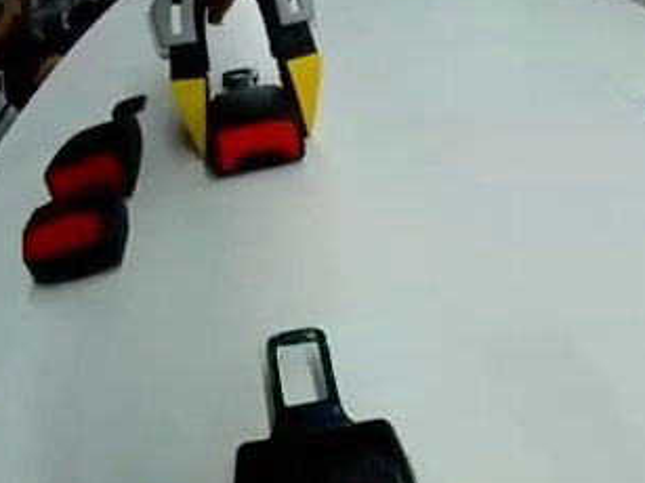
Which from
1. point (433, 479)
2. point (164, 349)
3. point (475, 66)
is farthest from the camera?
point (475, 66)

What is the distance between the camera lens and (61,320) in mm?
176

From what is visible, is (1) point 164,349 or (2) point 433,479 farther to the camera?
(1) point 164,349

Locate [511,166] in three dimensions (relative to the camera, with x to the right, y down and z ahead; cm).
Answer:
(10.7, -4.6, 23.9)

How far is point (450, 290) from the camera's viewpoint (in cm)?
17.4

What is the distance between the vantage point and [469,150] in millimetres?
252

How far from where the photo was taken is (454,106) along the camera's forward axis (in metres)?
0.296

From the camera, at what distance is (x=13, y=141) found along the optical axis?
343 mm

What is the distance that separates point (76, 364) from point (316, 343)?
99 millimetres

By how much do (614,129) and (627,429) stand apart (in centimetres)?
25.1

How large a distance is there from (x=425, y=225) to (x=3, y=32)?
2258 mm

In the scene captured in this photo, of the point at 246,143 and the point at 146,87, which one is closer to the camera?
the point at 246,143

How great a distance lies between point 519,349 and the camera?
0.151 metres

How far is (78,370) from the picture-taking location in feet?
0.509

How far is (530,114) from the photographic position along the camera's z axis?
0.290 metres

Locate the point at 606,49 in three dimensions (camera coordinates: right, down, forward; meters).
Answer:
(0.358, -0.267, 0.453)

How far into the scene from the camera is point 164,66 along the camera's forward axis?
41.2cm

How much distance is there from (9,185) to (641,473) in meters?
0.408

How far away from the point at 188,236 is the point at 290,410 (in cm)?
10.9

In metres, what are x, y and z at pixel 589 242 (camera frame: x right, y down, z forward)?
(0.130, -0.005, 0.192)

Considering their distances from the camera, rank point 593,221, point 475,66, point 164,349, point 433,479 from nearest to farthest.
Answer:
1. point 433,479
2. point 164,349
3. point 593,221
4. point 475,66

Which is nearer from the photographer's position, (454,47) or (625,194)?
(625,194)

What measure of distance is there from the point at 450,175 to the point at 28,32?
7.820 ft
